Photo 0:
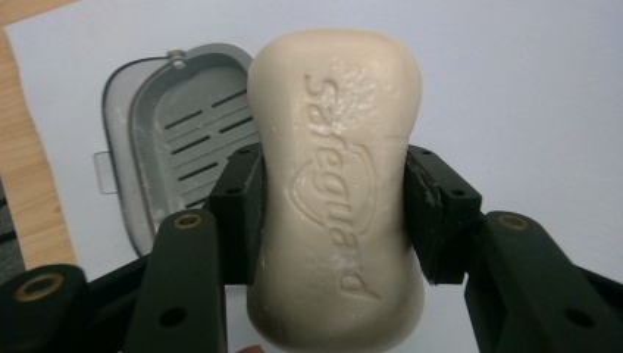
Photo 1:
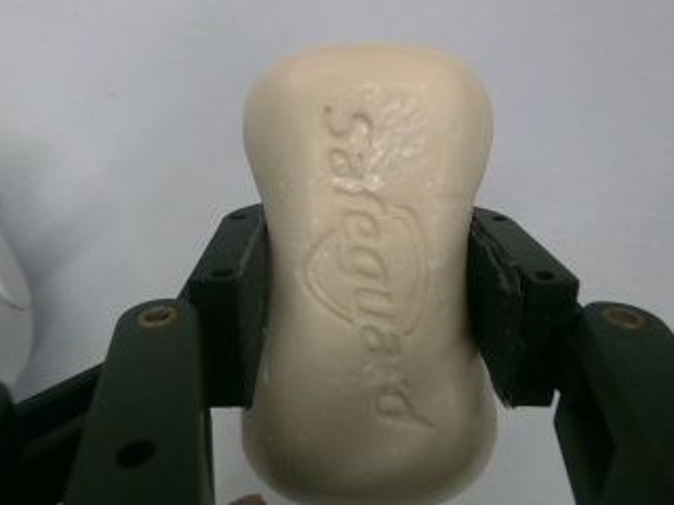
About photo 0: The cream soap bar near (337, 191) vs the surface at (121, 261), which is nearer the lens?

cream soap bar near (337, 191)

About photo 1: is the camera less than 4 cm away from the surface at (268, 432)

no

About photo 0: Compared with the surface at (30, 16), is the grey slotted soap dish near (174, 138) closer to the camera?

yes

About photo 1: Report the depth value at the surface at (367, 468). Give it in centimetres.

7.4

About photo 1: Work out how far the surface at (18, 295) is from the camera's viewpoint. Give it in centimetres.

15.2

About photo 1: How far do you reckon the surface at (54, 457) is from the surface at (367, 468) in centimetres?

4.6

